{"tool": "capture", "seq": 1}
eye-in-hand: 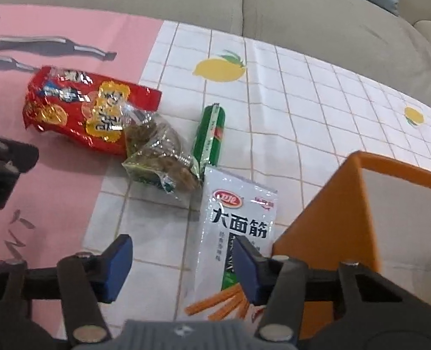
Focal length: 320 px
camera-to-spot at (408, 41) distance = 0.65 m
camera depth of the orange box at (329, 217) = 0.16 m
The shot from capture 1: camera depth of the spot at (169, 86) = 0.32 m
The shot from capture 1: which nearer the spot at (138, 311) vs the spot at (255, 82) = the spot at (138, 311)
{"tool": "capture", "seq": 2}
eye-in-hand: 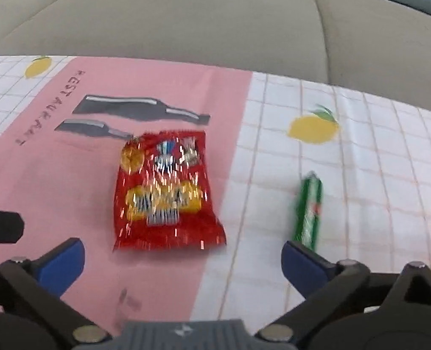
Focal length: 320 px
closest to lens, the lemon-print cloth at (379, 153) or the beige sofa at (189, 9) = the lemon-print cloth
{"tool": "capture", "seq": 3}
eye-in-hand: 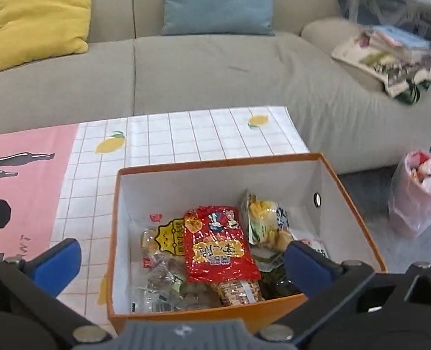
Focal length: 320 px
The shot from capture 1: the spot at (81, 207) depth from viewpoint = 0.22 m
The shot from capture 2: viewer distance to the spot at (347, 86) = 0.45 m
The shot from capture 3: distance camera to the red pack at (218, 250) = 0.38 m
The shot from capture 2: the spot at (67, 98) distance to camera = 0.39 m
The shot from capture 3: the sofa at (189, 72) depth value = 0.89 m
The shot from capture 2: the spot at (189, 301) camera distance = 0.23 m
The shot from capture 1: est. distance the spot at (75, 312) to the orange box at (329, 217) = 0.13 m
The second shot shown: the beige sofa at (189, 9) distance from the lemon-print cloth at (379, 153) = 0.45 m
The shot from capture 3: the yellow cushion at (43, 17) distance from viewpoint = 0.97 m
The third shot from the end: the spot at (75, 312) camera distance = 0.06 m
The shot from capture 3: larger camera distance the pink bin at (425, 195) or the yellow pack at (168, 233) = the pink bin
